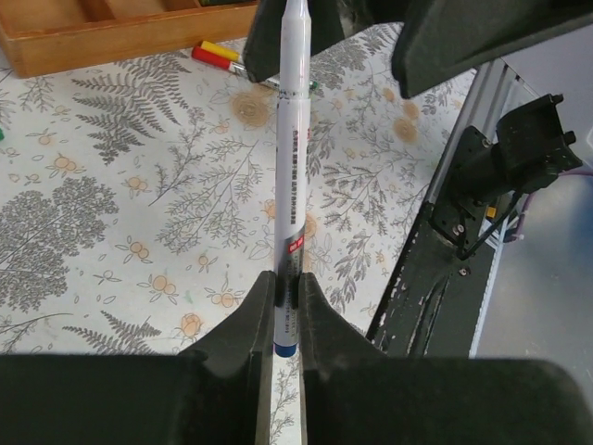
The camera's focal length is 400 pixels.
Prompt: So which is further, the spot at pixel (124, 187) or the spot at pixel (518, 241)?
Response: The spot at pixel (518, 241)

Prompt: Of the spot at pixel (110, 32) and the spot at pixel (368, 175), which is a longer way from the camera?
Response: The spot at pixel (368, 175)

Prompt: How far is the spot at pixel (26, 267) from me, looking through this camera?
Response: Approximately 30.1 cm

Prompt: What's nearer the camera in this picture, the spot at pixel (355, 58) or the spot at pixel (154, 59)?
Response: The spot at pixel (154, 59)

Prompt: need distance the spot at pixel (26, 267) to the spot at pixel (368, 175)
Response: Approximately 35.8 cm

Prompt: How far from the spot at pixel (110, 32) is the spot at pixel (355, 58)?
Response: Approximately 31.7 cm

